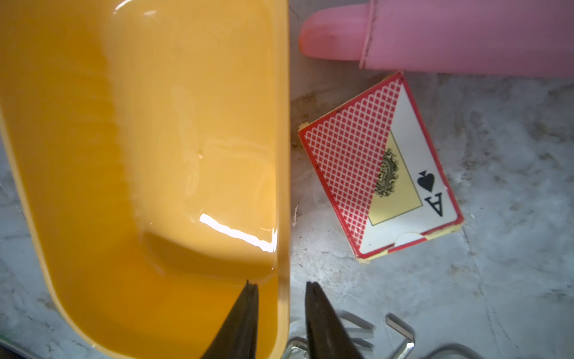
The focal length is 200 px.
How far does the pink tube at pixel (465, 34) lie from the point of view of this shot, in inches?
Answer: Maybe 3.8 in.
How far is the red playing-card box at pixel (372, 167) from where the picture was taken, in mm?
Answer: Close to 123 mm.
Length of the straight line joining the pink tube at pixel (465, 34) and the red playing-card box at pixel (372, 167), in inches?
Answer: ~2.8 in
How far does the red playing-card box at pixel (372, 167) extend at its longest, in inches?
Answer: Around 3.7 in long.
